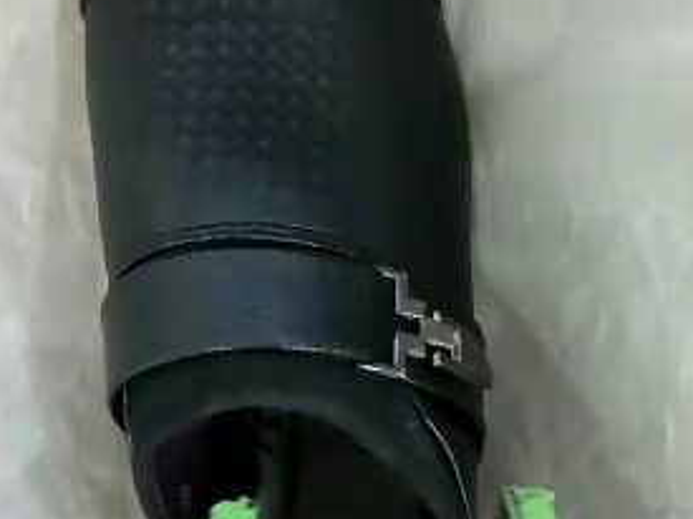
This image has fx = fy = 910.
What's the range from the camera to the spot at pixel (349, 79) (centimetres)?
19.3 centimetres
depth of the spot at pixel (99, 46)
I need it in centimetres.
19.9 centimetres
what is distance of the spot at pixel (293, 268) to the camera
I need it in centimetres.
16.9 centimetres
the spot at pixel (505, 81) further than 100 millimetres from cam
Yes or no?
yes
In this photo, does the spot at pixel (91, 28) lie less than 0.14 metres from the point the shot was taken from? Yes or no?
no
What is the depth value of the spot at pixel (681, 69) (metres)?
0.153 metres
